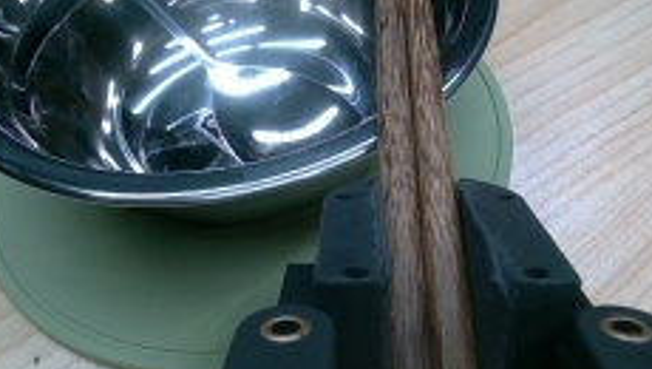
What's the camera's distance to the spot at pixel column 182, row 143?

7.0 in.

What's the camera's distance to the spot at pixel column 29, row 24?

6.7 in.

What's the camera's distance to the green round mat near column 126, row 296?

6.2 in.

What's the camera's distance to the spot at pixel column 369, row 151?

4.0 in.

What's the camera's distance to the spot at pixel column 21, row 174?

4.8 in.

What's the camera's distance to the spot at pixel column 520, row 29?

8.5 in.

